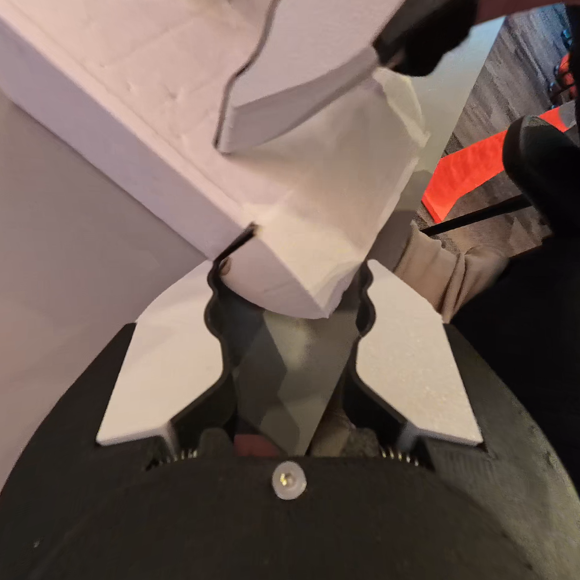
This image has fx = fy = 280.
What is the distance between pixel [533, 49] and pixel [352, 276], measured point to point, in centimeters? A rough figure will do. 440 cm
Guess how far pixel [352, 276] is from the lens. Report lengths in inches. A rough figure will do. 5 in
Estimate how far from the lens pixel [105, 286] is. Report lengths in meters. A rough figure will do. 0.12 m
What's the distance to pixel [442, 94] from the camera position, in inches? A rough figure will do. 11 in
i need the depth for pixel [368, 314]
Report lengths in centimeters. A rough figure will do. 10 cm
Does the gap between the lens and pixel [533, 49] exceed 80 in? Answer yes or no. yes
